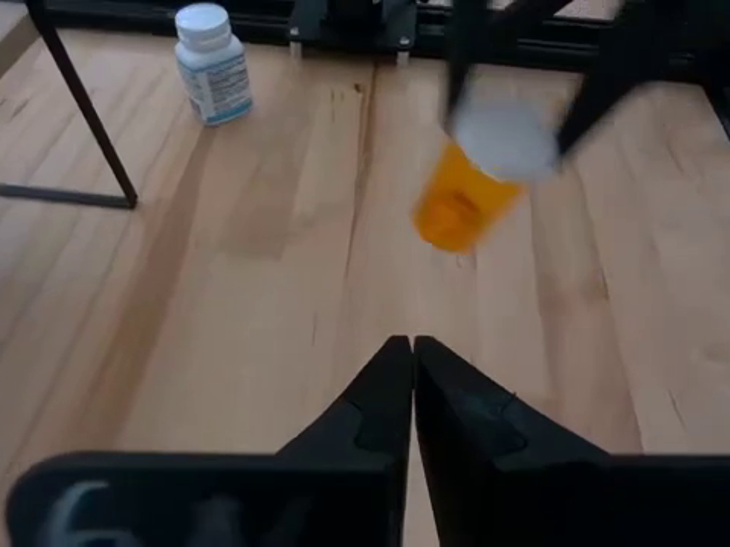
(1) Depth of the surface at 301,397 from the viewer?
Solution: 28.8 centimetres
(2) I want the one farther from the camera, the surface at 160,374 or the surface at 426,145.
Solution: The surface at 426,145
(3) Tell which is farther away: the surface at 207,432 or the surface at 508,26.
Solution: The surface at 508,26
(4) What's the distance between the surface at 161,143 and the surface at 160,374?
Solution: 21.2 centimetres
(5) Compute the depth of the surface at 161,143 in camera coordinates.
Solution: 41.3 centimetres
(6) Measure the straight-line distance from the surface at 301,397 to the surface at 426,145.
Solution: 24.4 centimetres
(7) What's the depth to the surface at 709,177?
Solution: 41.1 centimetres
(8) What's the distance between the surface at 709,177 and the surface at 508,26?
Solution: 22.8 centimetres
